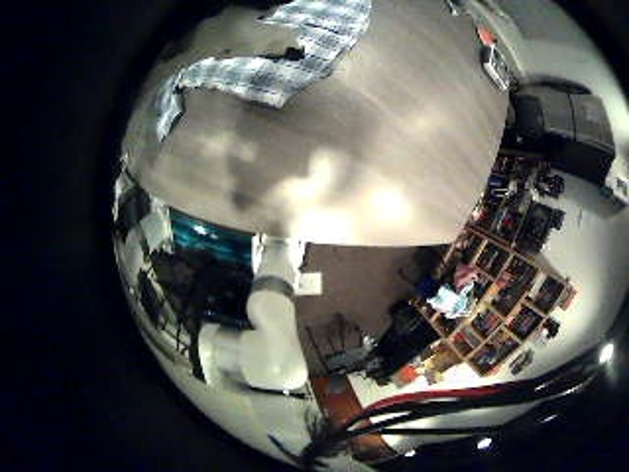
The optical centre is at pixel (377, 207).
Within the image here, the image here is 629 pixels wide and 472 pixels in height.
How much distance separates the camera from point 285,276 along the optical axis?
0.262 m

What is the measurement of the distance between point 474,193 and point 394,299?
186.0 centimetres

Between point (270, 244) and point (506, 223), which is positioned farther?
point (506, 223)

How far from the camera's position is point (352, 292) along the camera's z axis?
1.445 metres

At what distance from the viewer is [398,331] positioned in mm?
1592

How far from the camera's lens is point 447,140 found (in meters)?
0.356

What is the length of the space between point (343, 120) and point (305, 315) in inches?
73.20

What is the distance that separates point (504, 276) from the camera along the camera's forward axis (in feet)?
3.972

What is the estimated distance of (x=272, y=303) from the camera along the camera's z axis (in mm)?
181

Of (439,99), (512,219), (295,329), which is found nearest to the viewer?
(295,329)

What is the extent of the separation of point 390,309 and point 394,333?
596 millimetres

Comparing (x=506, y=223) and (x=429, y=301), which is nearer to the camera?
(x=429, y=301)

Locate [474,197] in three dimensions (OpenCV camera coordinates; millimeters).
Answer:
(370, -39, 497)

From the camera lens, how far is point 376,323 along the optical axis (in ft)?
6.134

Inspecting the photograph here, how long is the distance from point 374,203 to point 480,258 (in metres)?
1.985

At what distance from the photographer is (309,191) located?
10.26 inches

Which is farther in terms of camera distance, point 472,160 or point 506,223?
point 506,223

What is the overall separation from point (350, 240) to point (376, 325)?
2.331m

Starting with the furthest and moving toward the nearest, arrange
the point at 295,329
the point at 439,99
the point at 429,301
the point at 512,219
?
1. the point at 512,219
2. the point at 429,301
3. the point at 439,99
4. the point at 295,329

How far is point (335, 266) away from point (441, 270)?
144.9 cm

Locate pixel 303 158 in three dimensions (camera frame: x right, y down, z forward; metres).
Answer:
(-0.131, -0.088, 0.237)

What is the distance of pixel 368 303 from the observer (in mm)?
1617

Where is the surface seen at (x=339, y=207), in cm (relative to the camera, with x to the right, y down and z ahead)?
(-7.8, -0.1, 29.5)
